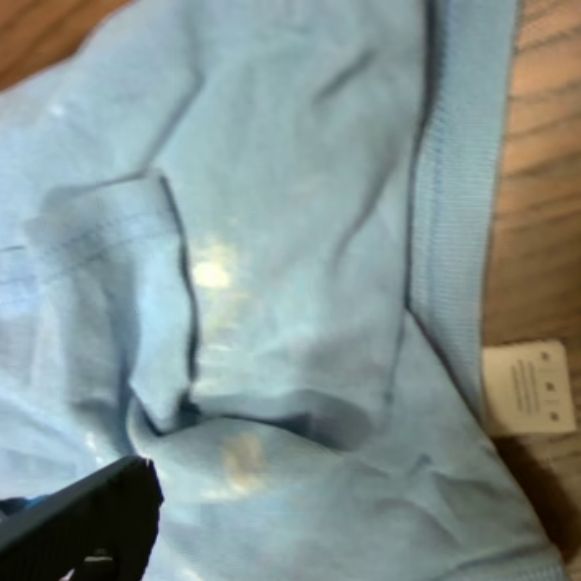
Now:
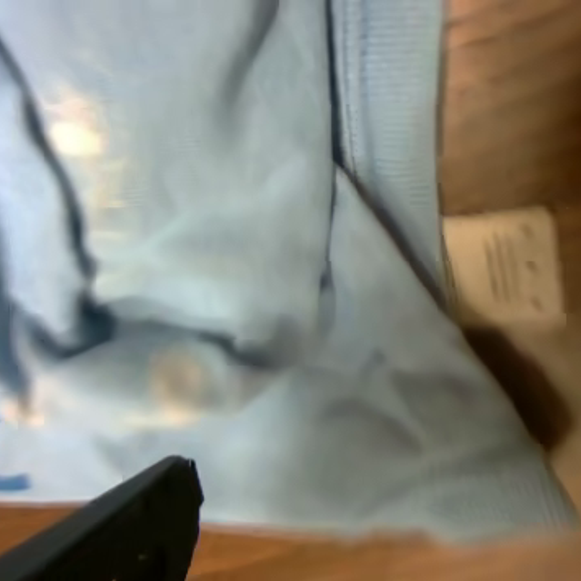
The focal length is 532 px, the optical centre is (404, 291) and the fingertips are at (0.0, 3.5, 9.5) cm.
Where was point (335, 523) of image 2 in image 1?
out of view
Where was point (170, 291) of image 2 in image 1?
[260, 391]
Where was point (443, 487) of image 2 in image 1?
out of view
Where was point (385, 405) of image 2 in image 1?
[427, 504]
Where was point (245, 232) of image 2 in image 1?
[329, 351]
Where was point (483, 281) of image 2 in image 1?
[511, 398]
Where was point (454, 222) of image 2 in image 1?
[490, 351]
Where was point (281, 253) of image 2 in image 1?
[355, 368]
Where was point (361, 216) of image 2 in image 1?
[421, 346]
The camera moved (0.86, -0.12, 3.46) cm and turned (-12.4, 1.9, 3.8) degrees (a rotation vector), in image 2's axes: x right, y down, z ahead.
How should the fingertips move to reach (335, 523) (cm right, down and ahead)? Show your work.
Match in image 1: out of view, so can't triangulate
Estimated depth: about 14.7 cm
Right of the camera = (x - centre x) * depth / focal length = (335 - 404) * 14.7 / 532 = -1.9 cm
Down from the camera = (y - centre y) * depth / focal length = (523 - 291) * 14.7 / 532 = 6.4 cm
From the fingertips = (right, down, depth) - fingertips = (-1.9, 6.4, 14.7) - (0.0, 3.5, 9.5) = (-1.9, 2.9, 5.2) cm
Is that point where the fingertips would close? no
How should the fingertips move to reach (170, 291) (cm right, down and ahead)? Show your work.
Match in image 1: (260, 391)
Lens distortion: small
Without the rotation = (260, 391) rotated by (12.4, -1.9, -3.8) degrees = (247, 285)
Disparity in x = 247 - 170 = 77 px
Pixels from centre = 247 - 404 = -157 px
Depth = (focal length * move right - pixels from centre * move ahead) / disparity = (532 * 0.86 - (-157) * 3.46) / 77 = (457.52 - (-543.22)) / 77 = 1000.74 / 77 = 13.0 cm
Right of the camera = (x - centre x) * depth / focal length = (170 - 404) * 13.0 / 532 = -5.7 cm
Down from the camera = (y - centre y) * depth / focal length = (291 - 291) * 13.0 / 532 = 0.0 cm
From the fingertips = (right, down, depth) - fingertips = (-5.7, 0.0, 13.0) - (0.0, 3.5, 9.5) = (-5.7, -3.5, 3.5) cm
Is that point where the fingertips would close? no
